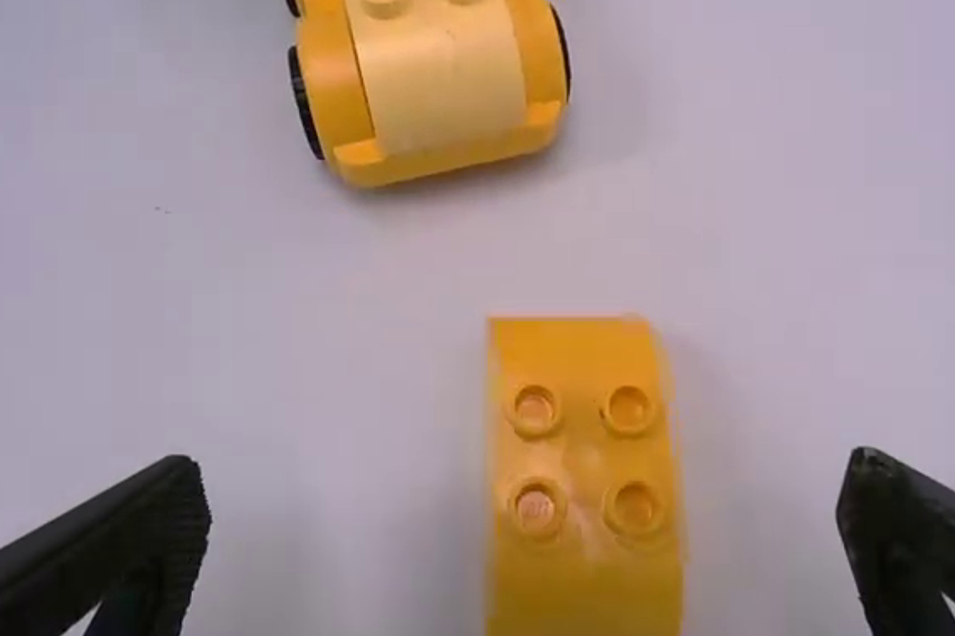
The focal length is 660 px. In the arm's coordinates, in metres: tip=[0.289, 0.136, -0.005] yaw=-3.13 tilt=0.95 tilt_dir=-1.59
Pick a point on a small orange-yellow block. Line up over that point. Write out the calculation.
Small orange-yellow block: pixel (582, 512)
Where the gripper would land: (519, 498)
Error right in the image ≈ 0.010 m
Error up in the image ≈ -0.002 m
Image right, in the arm's axes = (cos(yaw), sin(yaw)) = (cos(-3.13), sin(-3.13)) = (-1.000, -0.012)
Image up, in the arm's axes = (-sin(yaw), cos(yaw)) = (0.012, -1.000)
Move = error right × image right + error up × image up = 0.010 × (-1.000, -0.012) + (-0.002) × (0.012, -1.000) = (-0.010, 0.002) m
Target = tip + move = (0.289, 0.136) + (-0.010, 0.002) = (0.279, 0.138) m
Length of the move = √((-0.010)² + 0.002²) = 0.010 m
Lined up already (within 0.02 m)? 0.010 < 0.02, so yes
